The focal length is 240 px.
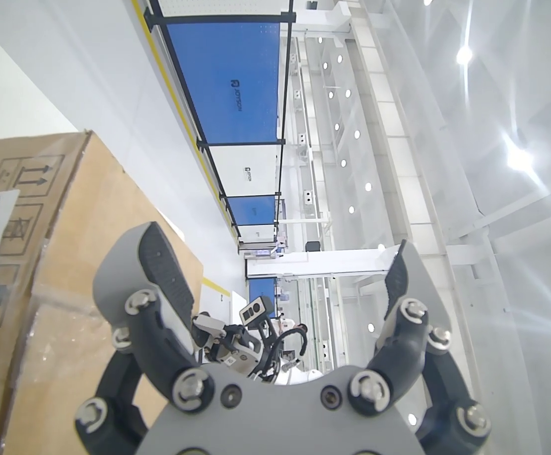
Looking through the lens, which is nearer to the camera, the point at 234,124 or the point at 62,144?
the point at 62,144

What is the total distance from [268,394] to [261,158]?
348.0cm

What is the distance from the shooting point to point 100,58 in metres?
1.26

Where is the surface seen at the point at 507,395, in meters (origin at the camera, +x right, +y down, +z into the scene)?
(3.284, 2.397, 2.921)

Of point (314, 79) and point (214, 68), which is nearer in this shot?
point (214, 68)

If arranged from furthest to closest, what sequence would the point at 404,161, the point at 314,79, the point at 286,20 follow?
the point at 314,79 → the point at 404,161 → the point at 286,20

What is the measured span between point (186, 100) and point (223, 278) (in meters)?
2.91

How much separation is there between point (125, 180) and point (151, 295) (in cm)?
16.2

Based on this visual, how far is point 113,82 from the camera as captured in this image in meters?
1.39

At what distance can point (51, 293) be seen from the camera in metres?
0.12

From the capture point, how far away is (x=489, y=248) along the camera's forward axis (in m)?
3.27

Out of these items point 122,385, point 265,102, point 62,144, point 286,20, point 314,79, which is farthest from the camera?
point 314,79

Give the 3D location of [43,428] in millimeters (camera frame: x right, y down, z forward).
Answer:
(-119, 103, 109)

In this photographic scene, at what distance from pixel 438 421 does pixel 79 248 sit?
0.19 m

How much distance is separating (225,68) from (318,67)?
6.15 meters

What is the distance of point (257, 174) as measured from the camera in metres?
3.69

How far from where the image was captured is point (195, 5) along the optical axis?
1720mm

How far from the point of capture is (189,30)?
188.3 centimetres

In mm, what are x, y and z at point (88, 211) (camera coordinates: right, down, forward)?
(-123, -10, 154)

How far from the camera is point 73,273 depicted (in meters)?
0.14

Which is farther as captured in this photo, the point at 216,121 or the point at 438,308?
the point at 216,121

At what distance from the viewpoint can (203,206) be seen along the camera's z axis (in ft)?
10.87

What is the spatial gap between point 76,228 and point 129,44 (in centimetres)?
204.8
